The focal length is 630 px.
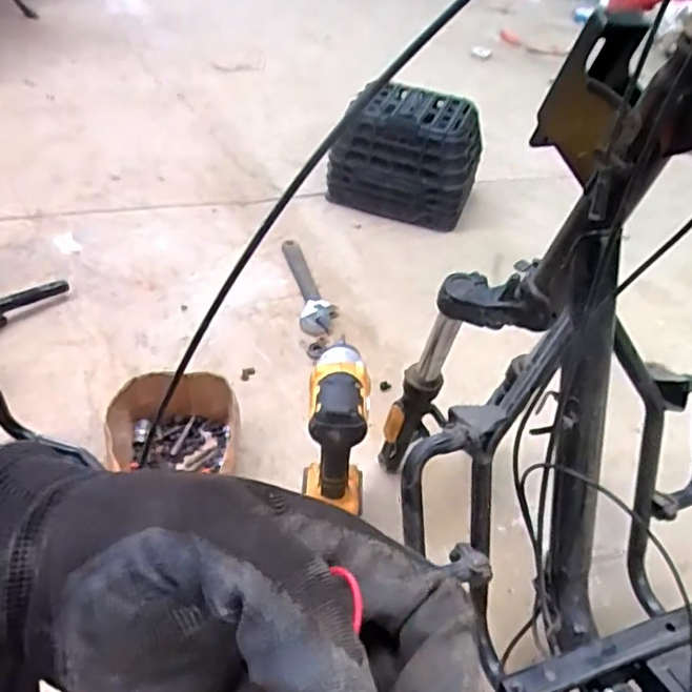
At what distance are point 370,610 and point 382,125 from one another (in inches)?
49.58

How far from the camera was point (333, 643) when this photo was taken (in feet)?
0.449

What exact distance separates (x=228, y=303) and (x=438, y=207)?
0.556 m

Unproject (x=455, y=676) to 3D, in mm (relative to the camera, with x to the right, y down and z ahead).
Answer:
(28, 84, 160)

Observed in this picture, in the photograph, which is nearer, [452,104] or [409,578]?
[409,578]

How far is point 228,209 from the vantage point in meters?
1.398

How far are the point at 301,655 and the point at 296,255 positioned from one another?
3.661 feet

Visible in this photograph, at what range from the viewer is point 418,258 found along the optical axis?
1.251 m

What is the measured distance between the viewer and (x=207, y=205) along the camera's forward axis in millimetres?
1402

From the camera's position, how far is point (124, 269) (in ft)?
3.764

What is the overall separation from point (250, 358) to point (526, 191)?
0.953 m

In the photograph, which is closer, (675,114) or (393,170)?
(675,114)

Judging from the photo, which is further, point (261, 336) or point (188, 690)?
point (261, 336)

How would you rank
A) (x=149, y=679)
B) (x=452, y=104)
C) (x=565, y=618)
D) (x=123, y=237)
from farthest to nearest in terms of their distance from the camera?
(x=452, y=104) → (x=123, y=237) → (x=565, y=618) → (x=149, y=679)

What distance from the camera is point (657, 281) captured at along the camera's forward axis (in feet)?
4.205

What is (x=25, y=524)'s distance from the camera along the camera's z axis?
0.595 feet

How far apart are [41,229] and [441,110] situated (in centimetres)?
87.1

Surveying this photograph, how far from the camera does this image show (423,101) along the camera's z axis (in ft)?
4.489

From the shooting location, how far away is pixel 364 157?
1.336 meters

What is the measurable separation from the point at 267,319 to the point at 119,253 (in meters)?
0.314

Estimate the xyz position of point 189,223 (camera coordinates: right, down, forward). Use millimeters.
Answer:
(-331, -259, 1334)

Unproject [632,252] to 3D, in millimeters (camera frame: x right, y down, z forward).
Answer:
(693, -225, 1523)

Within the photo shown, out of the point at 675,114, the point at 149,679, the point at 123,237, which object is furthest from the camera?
the point at 123,237
